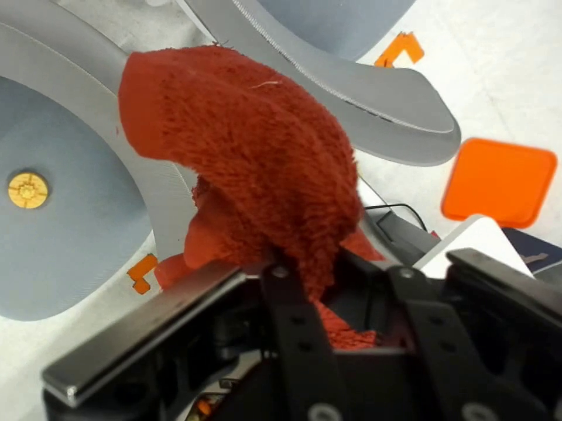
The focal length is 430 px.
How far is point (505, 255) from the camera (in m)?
0.885
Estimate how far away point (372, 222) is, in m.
1.440
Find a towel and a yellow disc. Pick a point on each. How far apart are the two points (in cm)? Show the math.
Towel: pixel (267, 138), depth ≈ 14.8 cm
Yellow disc: pixel (28, 186), depth ≈ 83.2 cm
Difference in the image plane ≈ 39.4 cm
Depth difference = 83.2 − 14.8 = 68.4 cm
Straight-line distance = √(difference in the image plane² + depth difference²) = √(39.4² + 68.4²) = 78.9 cm
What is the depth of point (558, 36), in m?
1.395
